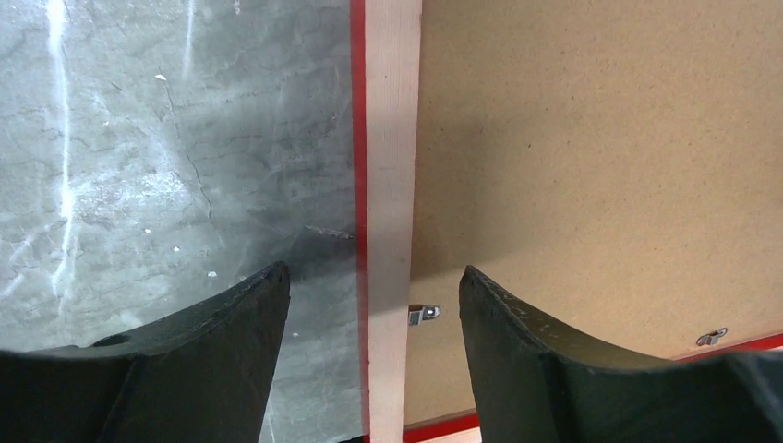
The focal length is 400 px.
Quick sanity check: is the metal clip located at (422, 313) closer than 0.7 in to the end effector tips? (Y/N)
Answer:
N
